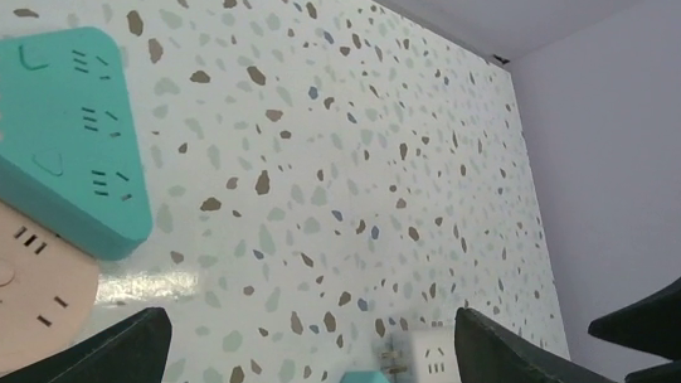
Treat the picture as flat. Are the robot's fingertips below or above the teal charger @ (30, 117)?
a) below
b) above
a

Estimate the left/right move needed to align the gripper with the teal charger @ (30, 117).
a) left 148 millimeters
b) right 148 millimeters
a

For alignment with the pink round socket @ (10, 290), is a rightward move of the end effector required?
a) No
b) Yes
a

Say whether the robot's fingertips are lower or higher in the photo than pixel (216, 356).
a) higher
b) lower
a

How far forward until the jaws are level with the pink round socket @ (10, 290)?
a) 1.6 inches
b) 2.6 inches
b

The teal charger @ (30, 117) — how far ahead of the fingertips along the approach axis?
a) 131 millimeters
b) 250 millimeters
a

